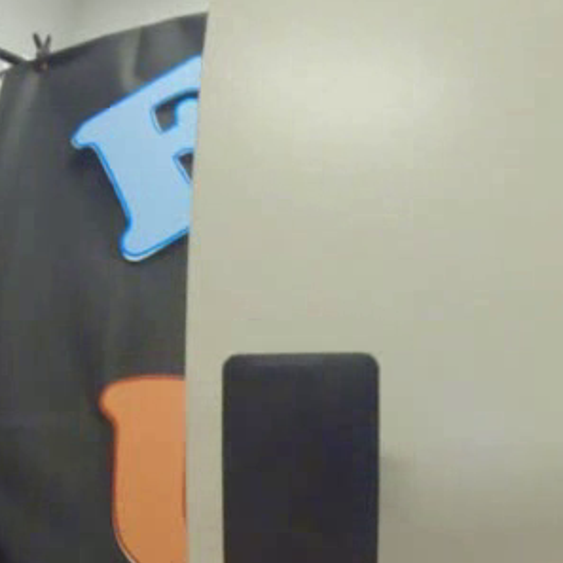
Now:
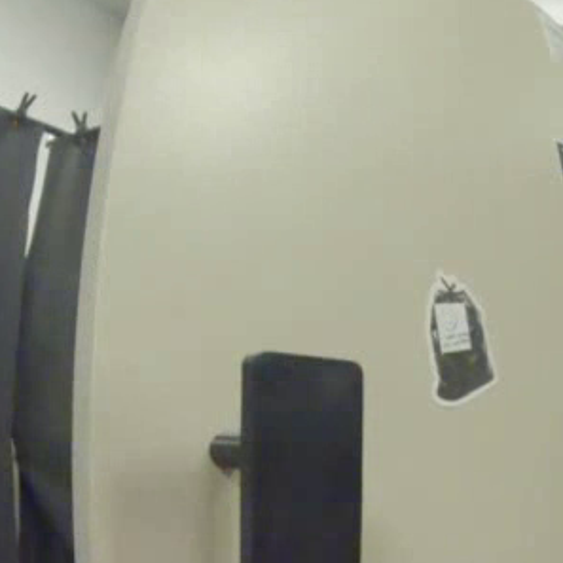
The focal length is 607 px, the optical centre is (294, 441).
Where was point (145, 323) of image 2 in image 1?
moved
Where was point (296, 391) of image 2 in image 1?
moved
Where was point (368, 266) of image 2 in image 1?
moved
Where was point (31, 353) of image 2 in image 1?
out of view
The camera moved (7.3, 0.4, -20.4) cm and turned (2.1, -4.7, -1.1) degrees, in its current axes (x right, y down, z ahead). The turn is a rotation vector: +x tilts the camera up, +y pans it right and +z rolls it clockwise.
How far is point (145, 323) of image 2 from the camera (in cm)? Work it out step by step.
Same point in image 1: it moved, so can't triangulate
Estimated depth: about 14.4 cm
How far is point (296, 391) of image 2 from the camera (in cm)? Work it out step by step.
Same point in image 1: it moved, so can't triangulate
Estimated depth: about 12.7 cm
